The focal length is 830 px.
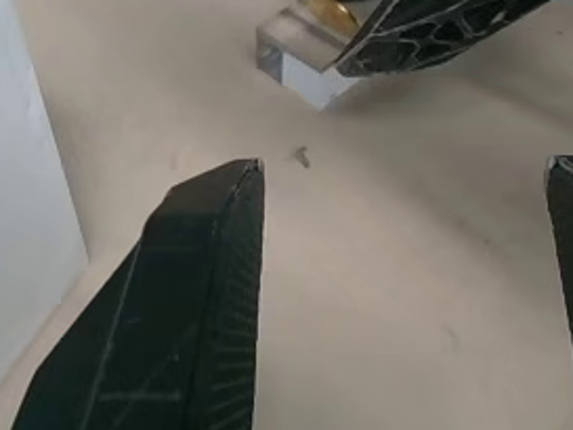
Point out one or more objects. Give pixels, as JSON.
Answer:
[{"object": "clear block", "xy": [299, 49]}]

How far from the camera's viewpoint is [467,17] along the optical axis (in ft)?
0.691

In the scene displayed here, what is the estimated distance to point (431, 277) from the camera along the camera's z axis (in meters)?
0.217

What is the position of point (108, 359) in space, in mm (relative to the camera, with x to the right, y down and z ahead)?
(-14, 11, 67)

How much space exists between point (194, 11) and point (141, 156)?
6.6cm

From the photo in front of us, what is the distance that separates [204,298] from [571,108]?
0.691 feet

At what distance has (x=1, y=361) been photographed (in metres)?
0.200

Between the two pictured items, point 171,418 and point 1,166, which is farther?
point 1,166

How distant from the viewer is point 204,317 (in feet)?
0.226

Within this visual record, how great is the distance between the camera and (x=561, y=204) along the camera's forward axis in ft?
0.326

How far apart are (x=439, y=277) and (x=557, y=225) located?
0.380 ft

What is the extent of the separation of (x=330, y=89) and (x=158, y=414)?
0.650 feet

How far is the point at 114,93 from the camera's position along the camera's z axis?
257 millimetres

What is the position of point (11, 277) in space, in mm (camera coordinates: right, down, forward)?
(-61, 14, 189)

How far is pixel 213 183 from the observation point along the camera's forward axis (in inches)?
4.05

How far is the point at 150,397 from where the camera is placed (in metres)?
0.064

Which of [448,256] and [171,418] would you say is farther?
[448,256]

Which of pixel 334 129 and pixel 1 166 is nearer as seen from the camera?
pixel 1 166
